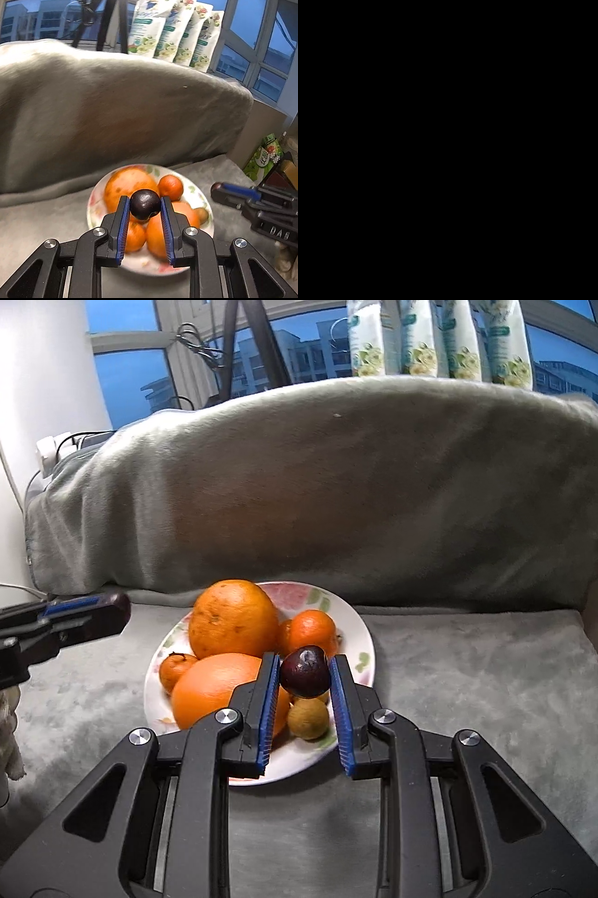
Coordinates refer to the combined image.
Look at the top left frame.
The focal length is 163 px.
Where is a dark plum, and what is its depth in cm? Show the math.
Position in the image: (145, 204)
Edges: (145, 188), (145, 221)
Apparent size = 221 - 188 = 33 px
Actual size: about 2.4 cm
Depth = focal length * actual size / apparent size = 163 * 2.4 / 33 = 11.9 cm
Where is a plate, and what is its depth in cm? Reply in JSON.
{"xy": [95, 202], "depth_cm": 20.2}
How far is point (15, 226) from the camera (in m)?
0.16
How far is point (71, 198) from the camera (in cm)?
22.3
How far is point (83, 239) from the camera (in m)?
0.07
